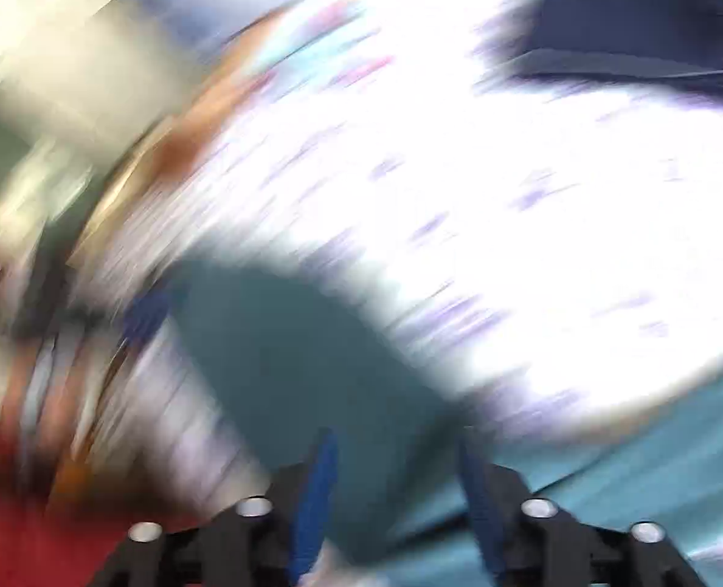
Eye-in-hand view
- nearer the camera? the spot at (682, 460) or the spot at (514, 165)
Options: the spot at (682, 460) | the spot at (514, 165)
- the spot at (682, 460)
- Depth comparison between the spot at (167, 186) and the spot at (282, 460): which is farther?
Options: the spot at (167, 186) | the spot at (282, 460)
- the spot at (167, 186)
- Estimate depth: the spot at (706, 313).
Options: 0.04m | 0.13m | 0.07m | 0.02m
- 0.13m
